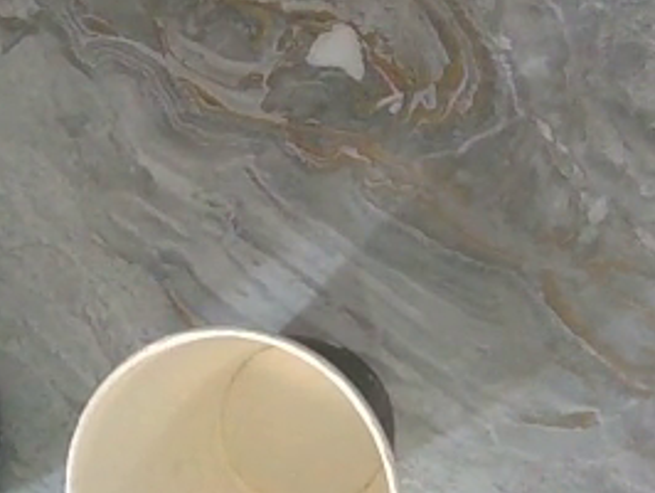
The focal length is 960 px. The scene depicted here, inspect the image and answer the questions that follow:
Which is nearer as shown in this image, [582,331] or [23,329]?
[582,331]

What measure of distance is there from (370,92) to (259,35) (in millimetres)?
47

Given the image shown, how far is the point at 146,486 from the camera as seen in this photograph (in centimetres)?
28.2

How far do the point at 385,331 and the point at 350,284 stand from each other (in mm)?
20

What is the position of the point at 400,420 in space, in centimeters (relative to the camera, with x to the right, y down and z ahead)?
(2.5, 6.1, 34.8)

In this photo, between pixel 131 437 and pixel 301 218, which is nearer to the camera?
pixel 131 437

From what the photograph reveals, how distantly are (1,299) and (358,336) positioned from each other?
0.469 ft

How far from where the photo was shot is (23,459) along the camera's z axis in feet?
1.222

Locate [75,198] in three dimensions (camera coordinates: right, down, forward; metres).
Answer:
(-0.099, -0.019, 0.368)

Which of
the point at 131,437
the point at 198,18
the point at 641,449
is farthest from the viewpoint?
the point at 198,18

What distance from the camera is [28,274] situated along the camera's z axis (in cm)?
37.1

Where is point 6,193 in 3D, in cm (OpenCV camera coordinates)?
(-12.9, -2.1, 37.3)

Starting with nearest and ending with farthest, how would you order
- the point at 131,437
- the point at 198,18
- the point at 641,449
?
the point at 131,437 < the point at 641,449 < the point at 198,18

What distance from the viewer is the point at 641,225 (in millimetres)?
334

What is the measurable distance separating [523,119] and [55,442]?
213mm

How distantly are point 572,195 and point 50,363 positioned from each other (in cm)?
20.4

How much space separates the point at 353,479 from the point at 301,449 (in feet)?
0.069

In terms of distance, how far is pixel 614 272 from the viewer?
335mm

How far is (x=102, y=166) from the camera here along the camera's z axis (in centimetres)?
36.5

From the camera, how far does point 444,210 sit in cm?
34.4

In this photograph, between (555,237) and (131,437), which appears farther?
(555,237)

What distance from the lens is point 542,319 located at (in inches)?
13.36

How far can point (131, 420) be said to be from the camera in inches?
10.71
